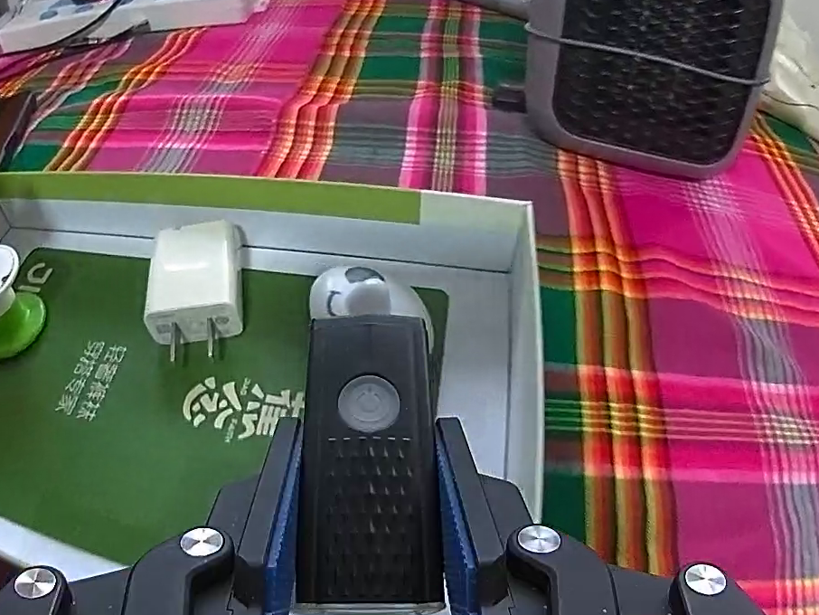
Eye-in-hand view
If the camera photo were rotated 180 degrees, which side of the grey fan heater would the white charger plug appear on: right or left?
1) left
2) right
2)
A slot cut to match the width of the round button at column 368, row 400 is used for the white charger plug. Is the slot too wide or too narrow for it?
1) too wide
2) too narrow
2)
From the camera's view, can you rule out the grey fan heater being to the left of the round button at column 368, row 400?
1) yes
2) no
1)
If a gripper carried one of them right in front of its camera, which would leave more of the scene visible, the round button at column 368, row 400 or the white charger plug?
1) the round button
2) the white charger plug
1)
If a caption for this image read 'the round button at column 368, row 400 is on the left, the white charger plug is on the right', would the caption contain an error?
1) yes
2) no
1)
